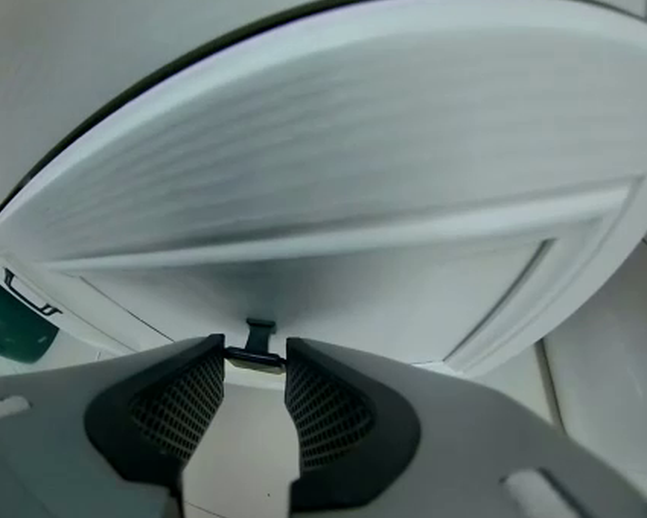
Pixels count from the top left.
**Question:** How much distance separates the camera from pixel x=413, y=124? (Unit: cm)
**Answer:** ~6.9 cm

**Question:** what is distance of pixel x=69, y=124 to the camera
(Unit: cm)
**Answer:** ~4.7 cm

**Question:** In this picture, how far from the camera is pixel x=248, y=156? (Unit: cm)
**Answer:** ~7.5 cm

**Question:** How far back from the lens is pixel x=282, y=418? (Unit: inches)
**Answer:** ~20.8 in

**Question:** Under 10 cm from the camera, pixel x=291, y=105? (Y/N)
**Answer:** Y

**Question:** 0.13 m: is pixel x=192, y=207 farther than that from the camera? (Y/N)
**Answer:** N

